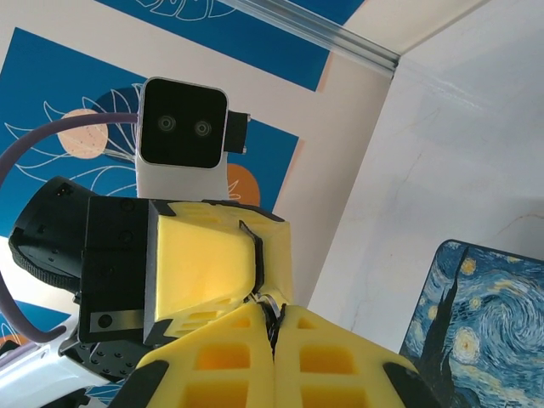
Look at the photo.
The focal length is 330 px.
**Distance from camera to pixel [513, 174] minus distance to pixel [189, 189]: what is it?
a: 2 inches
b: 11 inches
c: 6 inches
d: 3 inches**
c

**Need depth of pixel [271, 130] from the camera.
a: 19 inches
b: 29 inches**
b

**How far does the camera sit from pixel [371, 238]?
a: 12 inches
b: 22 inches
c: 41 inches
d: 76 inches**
b

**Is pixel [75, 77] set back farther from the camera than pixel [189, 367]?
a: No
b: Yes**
b

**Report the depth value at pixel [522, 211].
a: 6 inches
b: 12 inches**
b

